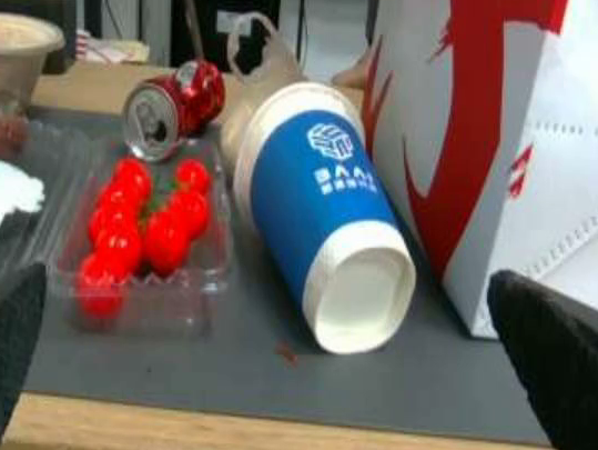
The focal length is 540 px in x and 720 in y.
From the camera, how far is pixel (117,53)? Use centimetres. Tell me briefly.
Approximately 128.2 cm.
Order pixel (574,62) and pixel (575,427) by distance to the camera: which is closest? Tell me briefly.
Going with pixel (575,427).
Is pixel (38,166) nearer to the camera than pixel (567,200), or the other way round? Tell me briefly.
Pixel (567,200) is the nearer one.
